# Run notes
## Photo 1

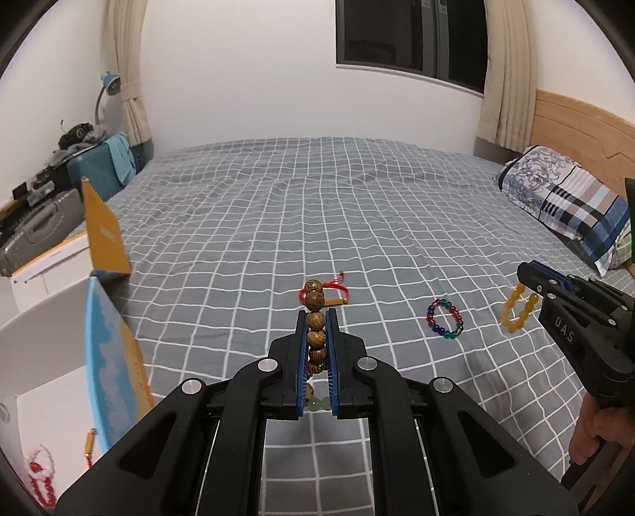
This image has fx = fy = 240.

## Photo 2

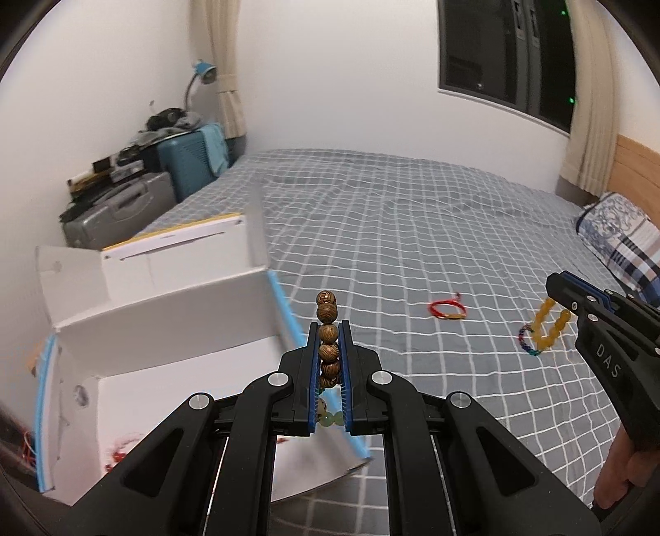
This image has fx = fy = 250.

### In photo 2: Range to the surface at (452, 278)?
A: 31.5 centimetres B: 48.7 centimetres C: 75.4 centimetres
B: 48.7 centimetres

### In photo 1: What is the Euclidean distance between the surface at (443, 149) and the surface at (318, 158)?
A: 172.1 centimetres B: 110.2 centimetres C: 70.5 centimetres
C: 70.5 centimetres

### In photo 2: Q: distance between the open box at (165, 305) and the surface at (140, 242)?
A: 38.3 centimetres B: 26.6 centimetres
B: 26.6 centimetres

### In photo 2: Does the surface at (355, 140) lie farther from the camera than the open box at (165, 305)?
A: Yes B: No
A: Yes

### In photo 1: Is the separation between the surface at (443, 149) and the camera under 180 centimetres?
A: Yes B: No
A: Yes

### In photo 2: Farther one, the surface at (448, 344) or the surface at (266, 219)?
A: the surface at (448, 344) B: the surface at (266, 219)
B: the surface at (266, 219)

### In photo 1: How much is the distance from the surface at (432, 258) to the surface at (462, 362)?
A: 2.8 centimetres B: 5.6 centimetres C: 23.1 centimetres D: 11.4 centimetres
C: 23.1 centimetres

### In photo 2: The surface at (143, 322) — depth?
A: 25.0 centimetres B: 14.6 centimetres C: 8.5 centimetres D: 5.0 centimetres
A: 25.0 centimetres

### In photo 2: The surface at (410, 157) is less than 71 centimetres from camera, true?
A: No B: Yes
A: No

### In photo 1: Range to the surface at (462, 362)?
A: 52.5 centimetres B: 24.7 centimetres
B: 24.7 centimetres

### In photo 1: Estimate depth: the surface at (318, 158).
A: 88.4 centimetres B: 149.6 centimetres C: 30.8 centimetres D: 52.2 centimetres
A: 88.4 centimetres

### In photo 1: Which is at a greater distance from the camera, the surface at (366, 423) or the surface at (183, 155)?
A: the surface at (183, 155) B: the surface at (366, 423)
A: the surface at (183, 155)

